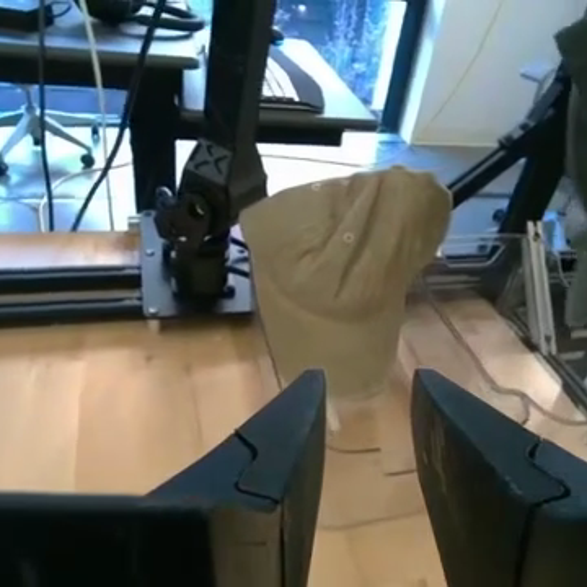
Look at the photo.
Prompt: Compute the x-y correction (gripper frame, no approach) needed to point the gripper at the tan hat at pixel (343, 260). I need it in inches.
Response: 0.5 inches right, 2.6 inches down.

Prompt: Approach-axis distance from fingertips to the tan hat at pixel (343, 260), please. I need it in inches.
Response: Approximately 13.0 inches.

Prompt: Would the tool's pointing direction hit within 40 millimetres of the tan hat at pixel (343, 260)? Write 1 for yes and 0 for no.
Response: 0

